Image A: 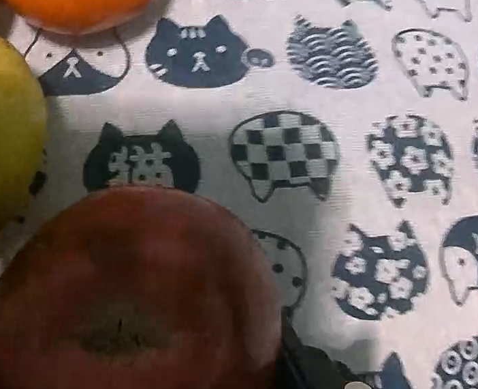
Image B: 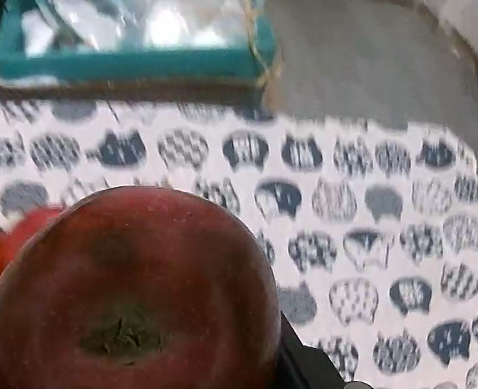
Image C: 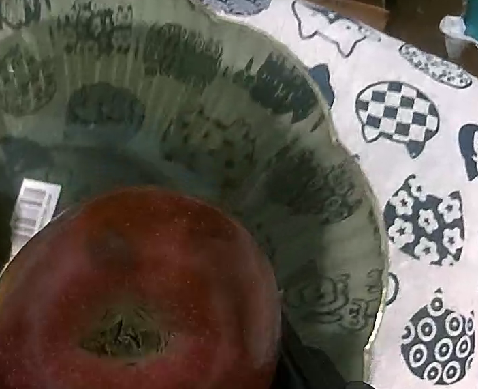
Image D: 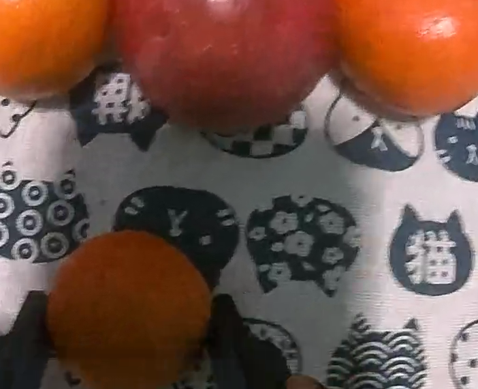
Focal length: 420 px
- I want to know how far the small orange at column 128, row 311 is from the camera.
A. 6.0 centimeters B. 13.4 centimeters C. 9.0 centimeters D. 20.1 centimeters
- C.
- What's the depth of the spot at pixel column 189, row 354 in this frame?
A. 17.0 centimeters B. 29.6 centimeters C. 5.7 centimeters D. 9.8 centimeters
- D.
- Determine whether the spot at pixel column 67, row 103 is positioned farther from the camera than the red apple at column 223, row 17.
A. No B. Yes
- B.
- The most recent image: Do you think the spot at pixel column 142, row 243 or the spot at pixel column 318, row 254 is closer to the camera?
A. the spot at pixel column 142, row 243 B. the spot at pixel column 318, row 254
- A.
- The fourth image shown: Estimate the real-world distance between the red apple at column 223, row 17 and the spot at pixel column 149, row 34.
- 2.0 centimeters
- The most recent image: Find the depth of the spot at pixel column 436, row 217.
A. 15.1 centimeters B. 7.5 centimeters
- A.
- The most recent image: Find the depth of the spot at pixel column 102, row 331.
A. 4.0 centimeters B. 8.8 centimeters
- B.
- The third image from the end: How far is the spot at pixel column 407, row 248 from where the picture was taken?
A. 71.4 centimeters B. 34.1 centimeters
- B.
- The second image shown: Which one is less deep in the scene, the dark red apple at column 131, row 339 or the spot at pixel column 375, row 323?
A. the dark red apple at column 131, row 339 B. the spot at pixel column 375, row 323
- A.
